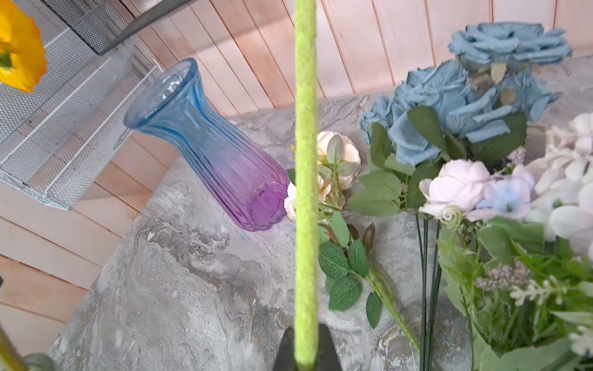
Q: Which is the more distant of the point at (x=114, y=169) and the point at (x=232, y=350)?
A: The point at (x=114, y=169)
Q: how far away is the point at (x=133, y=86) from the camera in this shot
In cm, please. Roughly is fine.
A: 68 centimetres
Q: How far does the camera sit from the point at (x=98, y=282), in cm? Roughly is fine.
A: 58 centimetres
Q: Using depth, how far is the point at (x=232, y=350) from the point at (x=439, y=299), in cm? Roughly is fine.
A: 24 centimetres
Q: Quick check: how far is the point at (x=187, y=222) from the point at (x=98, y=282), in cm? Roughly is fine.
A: 23 centimetres
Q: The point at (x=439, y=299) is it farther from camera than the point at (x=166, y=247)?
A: No
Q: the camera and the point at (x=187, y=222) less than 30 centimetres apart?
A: No
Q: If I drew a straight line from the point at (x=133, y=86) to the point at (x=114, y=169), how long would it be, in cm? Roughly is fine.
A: 19 centimetres
